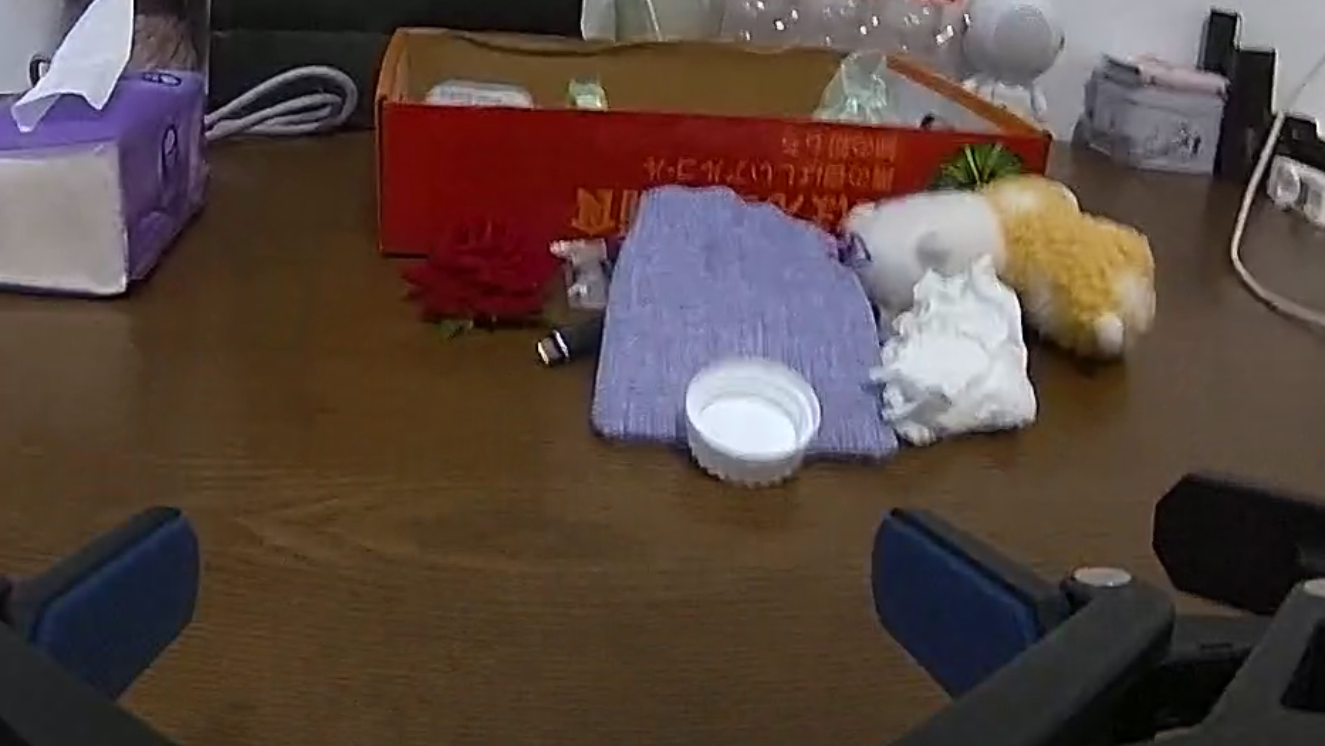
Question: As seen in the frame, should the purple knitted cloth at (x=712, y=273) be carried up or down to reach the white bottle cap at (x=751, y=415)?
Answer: Down

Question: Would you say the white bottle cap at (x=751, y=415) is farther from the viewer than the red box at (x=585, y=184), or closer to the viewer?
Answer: Closer

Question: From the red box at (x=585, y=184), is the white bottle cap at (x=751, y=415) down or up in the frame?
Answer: Down

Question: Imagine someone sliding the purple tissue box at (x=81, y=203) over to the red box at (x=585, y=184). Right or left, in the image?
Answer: Right

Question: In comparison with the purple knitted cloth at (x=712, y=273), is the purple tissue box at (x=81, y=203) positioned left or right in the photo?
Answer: Left

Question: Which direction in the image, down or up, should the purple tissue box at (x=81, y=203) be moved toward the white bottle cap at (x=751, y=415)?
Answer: Down

